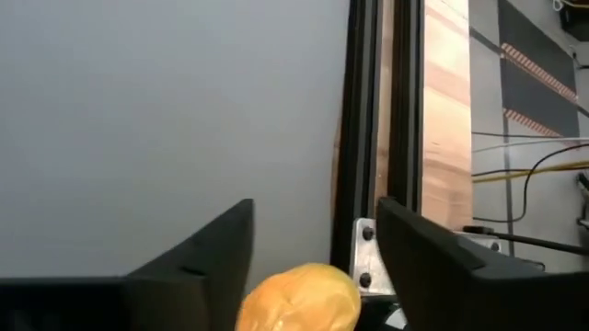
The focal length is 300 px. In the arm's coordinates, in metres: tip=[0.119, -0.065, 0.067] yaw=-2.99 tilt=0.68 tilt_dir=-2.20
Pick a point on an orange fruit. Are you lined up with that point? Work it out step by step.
Orange fruit: at (298, 296)
Where the gripper would land if lowered straight down: (241, 206)
Offset right in the image ≈ 0.018 m
Offset up in the image ≈ -0.045 m
Image right, in the arm's axes = (cos(yaw), sin(yaw)) = (cos(-2.99), sin(-2.99)) = (-0.989, -0.151)
Image up, in the arm's axes = (-sin(yaw), cos(yaw)) = (0.151, -0.989)
Move = offset right × image right + offset up × image up = 0.018 × (-0.989, -0.151) + (-0.045) × (0.151, -0.989) = (-0.025, 0.042) m
Target = tip + move = (0.119, -0.065) + (-0.025, 0.042) = (0.094, -0.023) m
Length of the move = √((-0.025)² + 0.042²) = 0.049 m
Lined up (within 0.02 m)? 0.049 ≥ 0.02, so no
